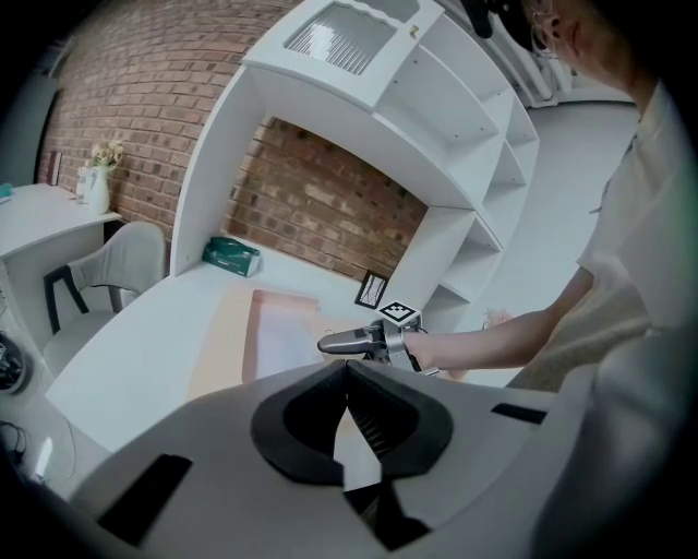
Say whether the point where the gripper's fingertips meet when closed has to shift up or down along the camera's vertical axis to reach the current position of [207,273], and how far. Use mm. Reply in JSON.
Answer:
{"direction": "up", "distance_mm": 73}

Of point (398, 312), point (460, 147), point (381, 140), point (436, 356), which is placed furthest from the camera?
point (460, 147)

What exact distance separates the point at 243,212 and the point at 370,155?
49.1 centimetres

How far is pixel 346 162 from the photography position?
0.548 m

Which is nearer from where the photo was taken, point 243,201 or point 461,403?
point 461,403

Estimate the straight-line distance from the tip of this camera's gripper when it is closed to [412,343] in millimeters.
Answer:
171

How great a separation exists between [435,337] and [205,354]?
0.331 meters

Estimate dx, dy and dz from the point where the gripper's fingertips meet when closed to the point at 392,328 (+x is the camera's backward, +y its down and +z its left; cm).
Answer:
(-14.8, 2.4, -6.6)

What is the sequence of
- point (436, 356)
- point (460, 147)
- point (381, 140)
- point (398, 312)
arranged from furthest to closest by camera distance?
point (460, 147), point (381, 140), point (398, 312), point (436, 356)

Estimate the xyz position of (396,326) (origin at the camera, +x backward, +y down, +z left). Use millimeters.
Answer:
(-257, 76, -82)

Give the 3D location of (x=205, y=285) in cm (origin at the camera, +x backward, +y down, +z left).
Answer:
(-33.7, 1.2, 35.2)

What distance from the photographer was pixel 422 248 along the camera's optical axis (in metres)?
0.588

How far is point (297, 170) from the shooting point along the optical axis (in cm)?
52.4

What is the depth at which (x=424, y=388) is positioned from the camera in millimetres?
62

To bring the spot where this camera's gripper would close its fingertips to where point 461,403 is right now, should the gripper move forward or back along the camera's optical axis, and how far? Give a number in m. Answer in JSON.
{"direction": "back", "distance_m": 0.064}

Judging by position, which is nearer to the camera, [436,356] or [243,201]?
[436,356]

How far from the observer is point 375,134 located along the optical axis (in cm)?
32.0

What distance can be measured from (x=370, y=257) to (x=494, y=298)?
0.555 metres

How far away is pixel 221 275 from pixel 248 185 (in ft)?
1.149

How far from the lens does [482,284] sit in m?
0.574

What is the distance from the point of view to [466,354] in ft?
0.679

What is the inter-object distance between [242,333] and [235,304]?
7.3 cm

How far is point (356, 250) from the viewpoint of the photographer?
0.709 meters

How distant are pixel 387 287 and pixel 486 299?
424 mm

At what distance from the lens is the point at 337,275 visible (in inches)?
25.50

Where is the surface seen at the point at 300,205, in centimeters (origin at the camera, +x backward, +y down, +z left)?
(-58.0, -28.4, 17.5)

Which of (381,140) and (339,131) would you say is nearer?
(381,140)
